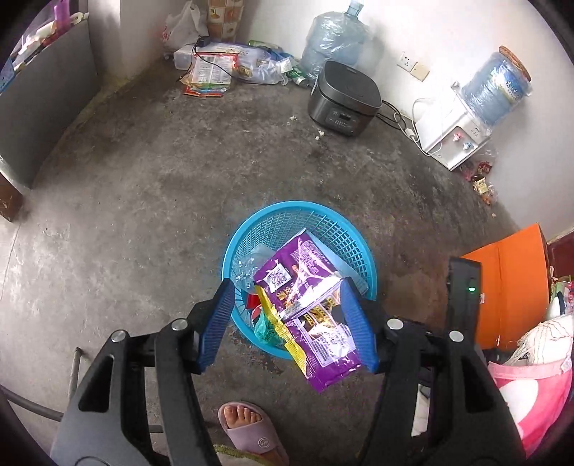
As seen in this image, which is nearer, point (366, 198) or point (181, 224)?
point (181, 224)

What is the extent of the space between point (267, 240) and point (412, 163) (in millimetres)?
836

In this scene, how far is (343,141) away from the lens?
784 millimetres

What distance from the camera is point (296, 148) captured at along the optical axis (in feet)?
2.308

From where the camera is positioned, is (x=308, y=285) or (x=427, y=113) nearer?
(x=308, y=285)

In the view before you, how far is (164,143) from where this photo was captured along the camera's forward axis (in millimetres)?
578

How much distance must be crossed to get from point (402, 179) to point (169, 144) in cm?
87.2

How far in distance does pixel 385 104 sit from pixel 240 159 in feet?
3.144

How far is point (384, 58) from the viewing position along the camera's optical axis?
810 millimetres

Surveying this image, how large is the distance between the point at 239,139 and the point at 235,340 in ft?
1.915

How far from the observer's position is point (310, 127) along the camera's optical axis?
2.507 ft

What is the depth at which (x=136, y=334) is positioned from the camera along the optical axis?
38.3cm

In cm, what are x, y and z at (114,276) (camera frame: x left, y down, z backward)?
(43.6, 12.1, -41.3)

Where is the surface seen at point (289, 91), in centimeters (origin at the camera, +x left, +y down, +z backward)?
(-0.3, -59.1, -82.5)

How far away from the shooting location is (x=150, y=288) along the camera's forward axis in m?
0.435

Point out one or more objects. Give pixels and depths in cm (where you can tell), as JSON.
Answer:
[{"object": "pink slipper", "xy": [248, 427]}, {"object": "dispenser", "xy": [459, 140], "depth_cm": 80.8}, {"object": "orange box", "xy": [509, 287]}, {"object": "blue mesh basket", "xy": [298, 207]}, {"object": "black rice cooker", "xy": [344, 104], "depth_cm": 62.9}]

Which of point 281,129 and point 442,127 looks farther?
point 442,127

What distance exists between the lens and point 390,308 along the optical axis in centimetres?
58.5
